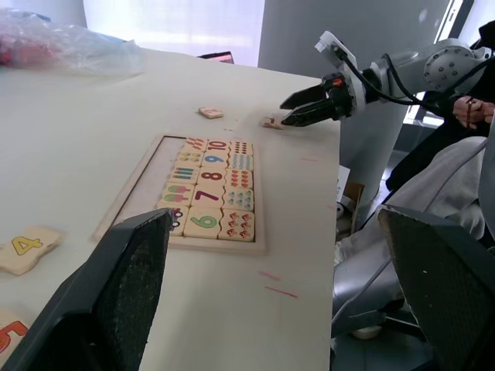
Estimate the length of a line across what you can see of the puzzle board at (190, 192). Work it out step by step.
True size: about 12.8 cm
Edges: (123, 188), (261, 198)
Apparent size = sqrt((261 - 123)^2 + (198 - 188)^2) = 138 px
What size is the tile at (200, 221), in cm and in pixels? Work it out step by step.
True size: about 2.6 cm
Edges: (186, 221), (219, 223)
Apparent size = sqrt((219 - 186)^2 + (223 - 221)^2) = 33 px
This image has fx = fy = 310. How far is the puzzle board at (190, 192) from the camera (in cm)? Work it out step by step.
Distance = focal length * true size / apparent size = 310 * 12.8 / 138 = 28.8 cm
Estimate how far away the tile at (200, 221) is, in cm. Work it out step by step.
Distance = focal length * true size / apparent size = 310 * 2.6 / 33 = 24.4 cm
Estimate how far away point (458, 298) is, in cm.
6.6
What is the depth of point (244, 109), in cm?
50.6
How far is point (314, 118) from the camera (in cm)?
44.0
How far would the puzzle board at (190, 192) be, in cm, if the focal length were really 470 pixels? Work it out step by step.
Distance = focal length * true size / apparent size = 470 * 12.8 / 138 = 43.6 cm
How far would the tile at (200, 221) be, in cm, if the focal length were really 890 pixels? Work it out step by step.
Distance = focal length * true size / apparent size = 890 * 2.6 / 33 = 70.1 cm
